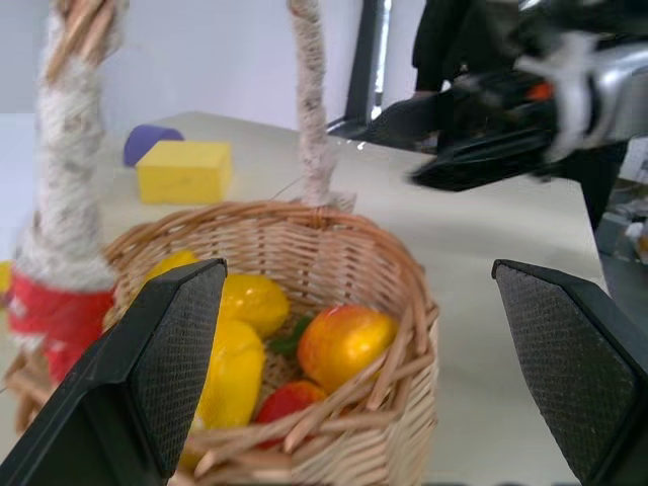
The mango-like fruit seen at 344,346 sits 8.2 inches from the camera.
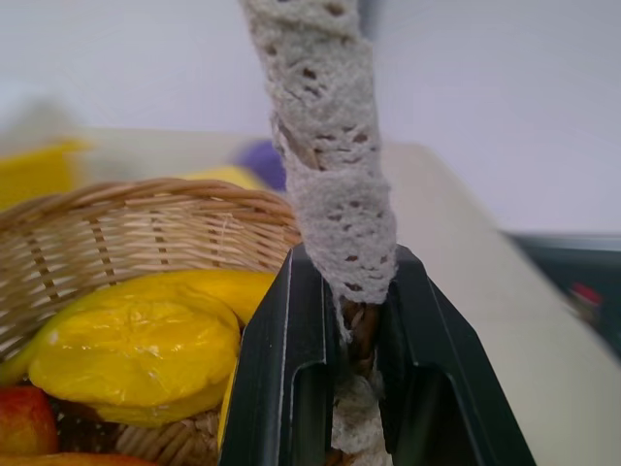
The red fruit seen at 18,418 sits 6.2 inches from the camera.
